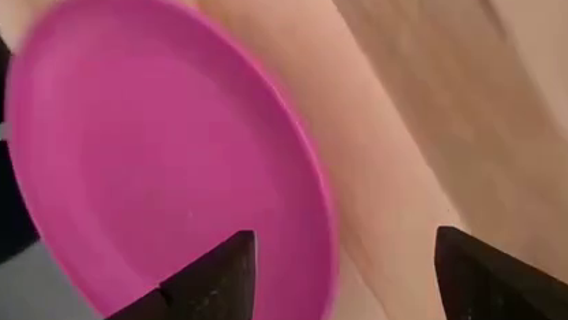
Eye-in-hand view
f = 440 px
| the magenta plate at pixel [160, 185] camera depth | 0.218 meters |
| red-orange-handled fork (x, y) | Not in view |
